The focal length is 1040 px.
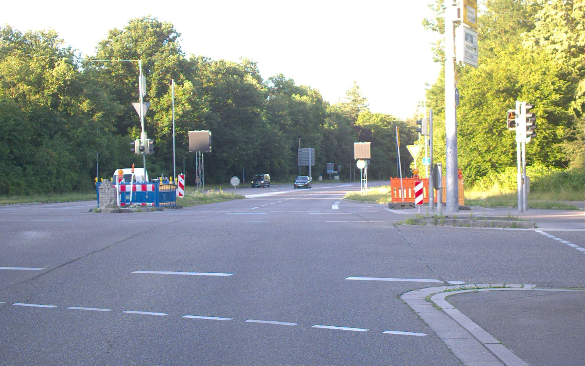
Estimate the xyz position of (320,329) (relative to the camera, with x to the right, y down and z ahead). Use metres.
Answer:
(0.27, 1.34, 9.39)

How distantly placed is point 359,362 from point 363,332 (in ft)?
4.06

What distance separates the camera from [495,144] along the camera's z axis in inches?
2354

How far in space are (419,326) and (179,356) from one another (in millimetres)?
2468

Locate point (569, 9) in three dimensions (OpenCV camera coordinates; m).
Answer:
(17.96, -10.85, 67.13)

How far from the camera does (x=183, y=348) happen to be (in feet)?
28.2

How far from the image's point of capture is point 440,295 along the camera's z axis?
1192 cm

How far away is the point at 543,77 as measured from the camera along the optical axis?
6067 centimetres

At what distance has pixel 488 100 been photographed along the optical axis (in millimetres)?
61745

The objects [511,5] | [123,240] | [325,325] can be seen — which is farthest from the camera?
[511,5]

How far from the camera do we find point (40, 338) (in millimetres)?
9059

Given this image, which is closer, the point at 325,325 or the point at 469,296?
the point at 325,325

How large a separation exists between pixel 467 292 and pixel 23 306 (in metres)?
5.03

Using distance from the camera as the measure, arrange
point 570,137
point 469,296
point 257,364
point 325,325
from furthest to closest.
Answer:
point 570,137, point 469,296, point 325,325, point 257,364

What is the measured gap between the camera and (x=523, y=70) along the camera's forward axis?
205ft

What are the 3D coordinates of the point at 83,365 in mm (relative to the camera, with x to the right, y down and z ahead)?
(-1563, 1392, 7861)

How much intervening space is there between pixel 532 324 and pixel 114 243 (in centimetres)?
1156

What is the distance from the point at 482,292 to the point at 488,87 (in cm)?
5136

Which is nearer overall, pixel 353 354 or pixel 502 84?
pixel 353 354

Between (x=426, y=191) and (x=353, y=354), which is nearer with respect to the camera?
(x=353, y=354)

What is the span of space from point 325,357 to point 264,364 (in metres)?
0.51

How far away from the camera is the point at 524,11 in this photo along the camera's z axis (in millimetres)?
75959

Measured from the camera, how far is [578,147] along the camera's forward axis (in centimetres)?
5616
